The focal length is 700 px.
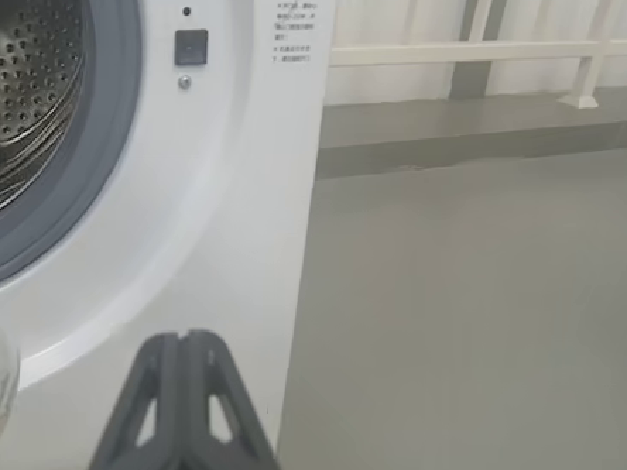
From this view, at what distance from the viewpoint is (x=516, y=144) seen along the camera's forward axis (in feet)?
5.348

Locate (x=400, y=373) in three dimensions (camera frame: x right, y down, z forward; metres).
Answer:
(0.103, 0.171, 0.896)

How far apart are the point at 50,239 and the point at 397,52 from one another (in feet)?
3.749

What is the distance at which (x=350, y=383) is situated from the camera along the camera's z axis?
0.860 metres

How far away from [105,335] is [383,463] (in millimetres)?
391

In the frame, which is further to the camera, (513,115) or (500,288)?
(513,115)

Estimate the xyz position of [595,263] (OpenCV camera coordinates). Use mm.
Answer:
(456, 46, 1237)

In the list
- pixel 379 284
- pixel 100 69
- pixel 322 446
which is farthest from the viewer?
pixel 379 284

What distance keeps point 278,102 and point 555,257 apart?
89.3 cm

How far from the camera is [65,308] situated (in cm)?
46.2

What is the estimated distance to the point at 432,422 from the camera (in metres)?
0.821

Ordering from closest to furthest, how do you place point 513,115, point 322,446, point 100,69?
1. point 100,69
2. point 322,446
3. point 513,115

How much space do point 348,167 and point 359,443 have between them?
799 mm

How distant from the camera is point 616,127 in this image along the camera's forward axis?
167.7 centimetres

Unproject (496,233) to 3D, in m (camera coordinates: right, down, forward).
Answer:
(0.313, -0.003, 1.291)

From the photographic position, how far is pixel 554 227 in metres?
1.341

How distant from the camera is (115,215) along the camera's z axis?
44.7 cm

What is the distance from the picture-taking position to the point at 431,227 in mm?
1284

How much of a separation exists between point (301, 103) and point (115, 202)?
5.40 inches

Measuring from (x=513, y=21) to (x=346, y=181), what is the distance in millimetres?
524

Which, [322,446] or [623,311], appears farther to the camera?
[623,311]

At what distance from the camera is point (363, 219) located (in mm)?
1277

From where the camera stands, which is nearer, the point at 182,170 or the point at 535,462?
the point at 182,170
